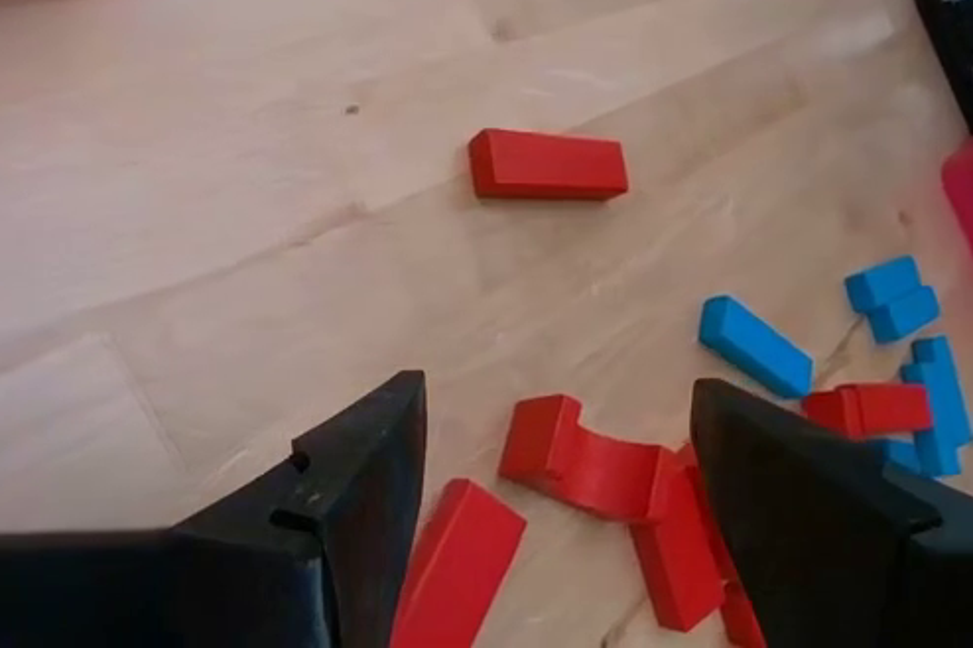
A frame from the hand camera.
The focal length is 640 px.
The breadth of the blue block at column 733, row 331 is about three centimetres.
